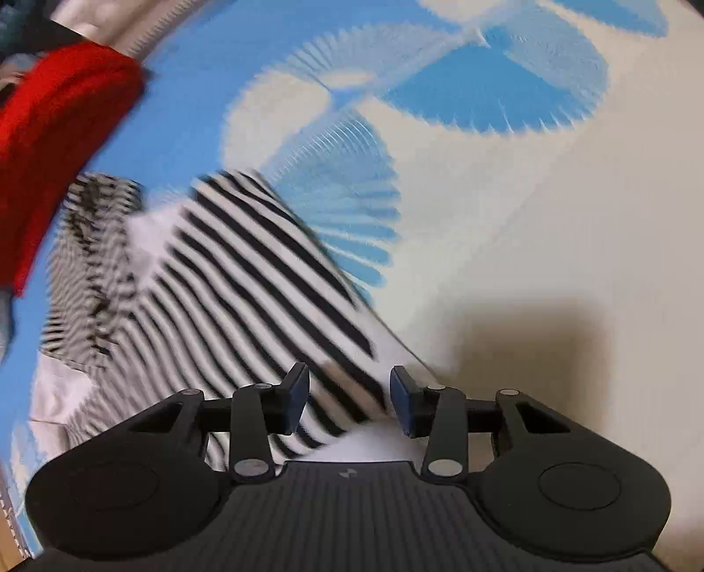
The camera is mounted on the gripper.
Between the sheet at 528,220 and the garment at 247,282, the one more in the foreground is the sheet.
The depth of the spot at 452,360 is 16.9 centimetres.
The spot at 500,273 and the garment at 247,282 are 15.9 centimetres apart.
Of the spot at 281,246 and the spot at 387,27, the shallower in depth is the spot at 281,246.
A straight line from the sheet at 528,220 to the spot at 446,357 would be 9.5 centimetres long.
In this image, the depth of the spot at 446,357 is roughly 17.0 centimetres.
